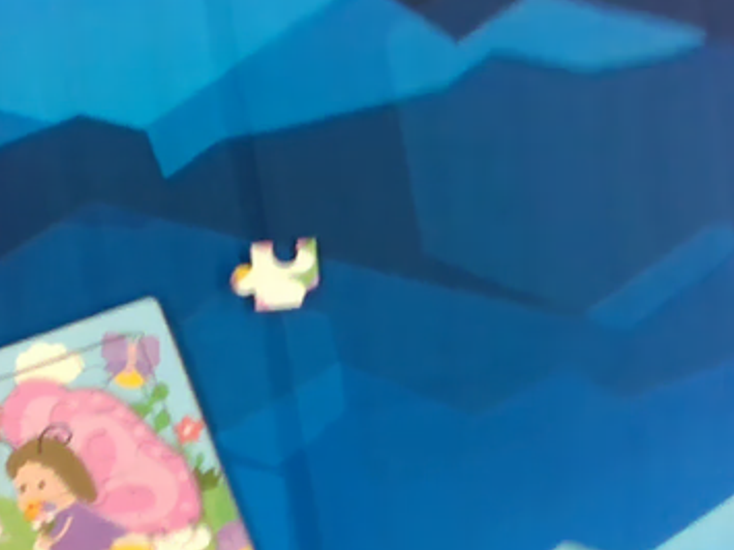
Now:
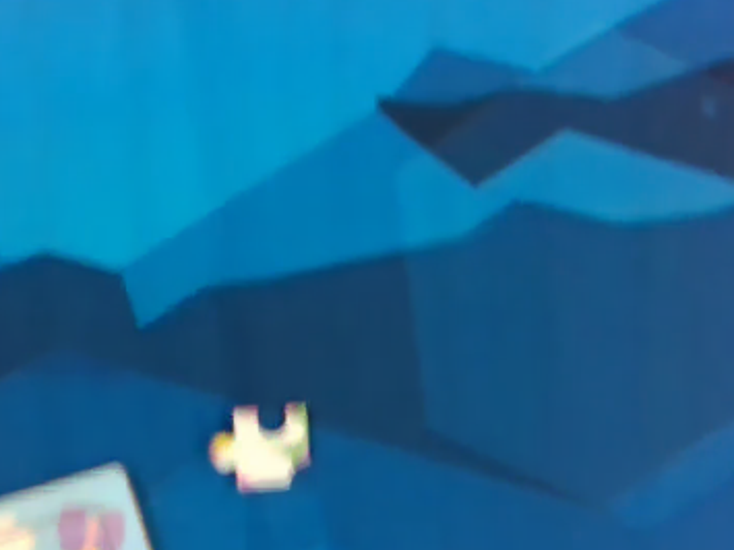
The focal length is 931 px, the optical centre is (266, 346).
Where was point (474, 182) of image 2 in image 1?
[455, 39]
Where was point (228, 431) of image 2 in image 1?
[246, 263]
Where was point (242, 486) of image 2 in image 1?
[260, 307]
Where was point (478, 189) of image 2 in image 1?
[459, 44]
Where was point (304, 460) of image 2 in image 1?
[315, 283]
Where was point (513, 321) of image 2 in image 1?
[493, 160]
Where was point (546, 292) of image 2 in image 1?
[522, 133]
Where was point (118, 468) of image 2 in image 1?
[152, 301]
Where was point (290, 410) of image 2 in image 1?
[301, 244]
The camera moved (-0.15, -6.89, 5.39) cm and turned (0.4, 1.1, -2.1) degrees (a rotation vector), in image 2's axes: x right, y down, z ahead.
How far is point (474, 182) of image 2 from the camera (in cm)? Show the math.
In image 1: (455, 39)
Lens distortion: small
With the camera's turn undone = (455, 39) rotated by (-0.4, -1.1, 2.1) degrees = (447, 54)
Disparity in y = 54 - 182 = -128 px
Pixels from centre = 54 - 346 = -292 px
Depth = (focal length × move down - pixels from centre × move ahead) / disparity = (931 × (-6.89) - (-292) × 5.39) / (-128) = (-6414.59 - (-1573.88)) / (-128) = -4840.71 / (-128) = 37.8 cm
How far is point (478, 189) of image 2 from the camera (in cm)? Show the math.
In image 1: (459, 44)
Lens distortion: small
With the camera's turn undone = (459, 44) rotated by (-0.4, -1.1, 2.1) degrees = (451, 59)
Disparity in y = 59 - 189 = -130 px
Pixels from centre = 59 - 346 = -287 px
Depth = (focal length × move down - pixels from centre × move ahead) / disparity = (931 × (-6.89) - (-287) × 5.39) / (-130) = (-6414.59 - (-1546.93)) / (-130) = -4867.66 / (-130) = 37.4 cm
